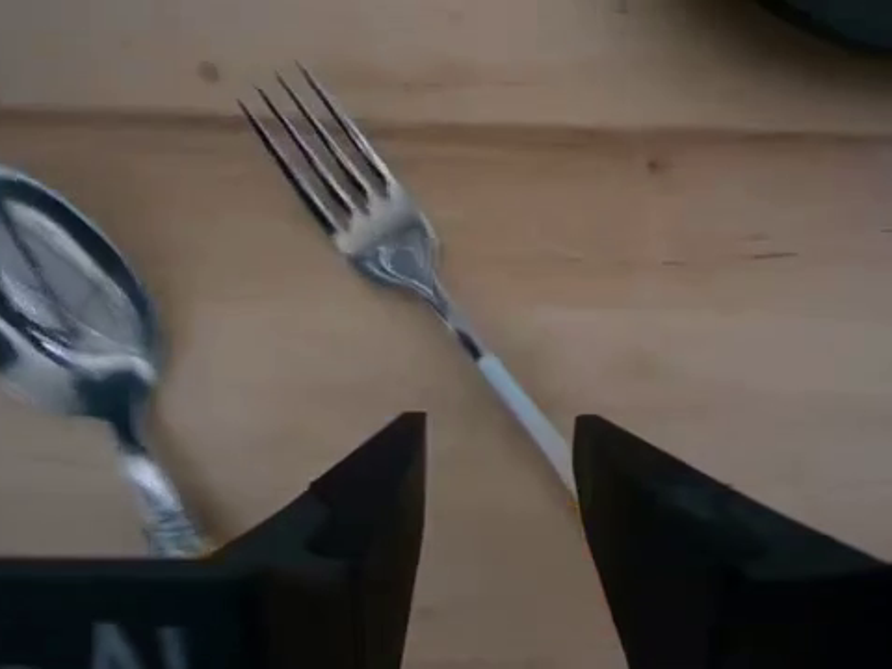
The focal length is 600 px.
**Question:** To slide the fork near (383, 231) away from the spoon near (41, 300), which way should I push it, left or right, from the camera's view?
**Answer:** Right.

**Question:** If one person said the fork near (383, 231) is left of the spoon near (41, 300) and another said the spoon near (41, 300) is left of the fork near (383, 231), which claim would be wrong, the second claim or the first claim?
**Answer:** The first claim.

